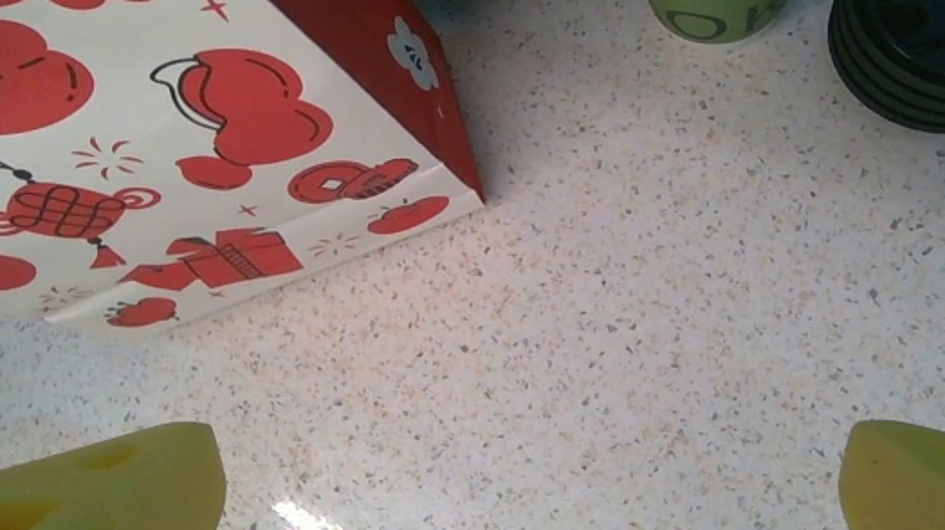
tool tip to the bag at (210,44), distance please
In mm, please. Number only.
155
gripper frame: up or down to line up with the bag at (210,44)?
up
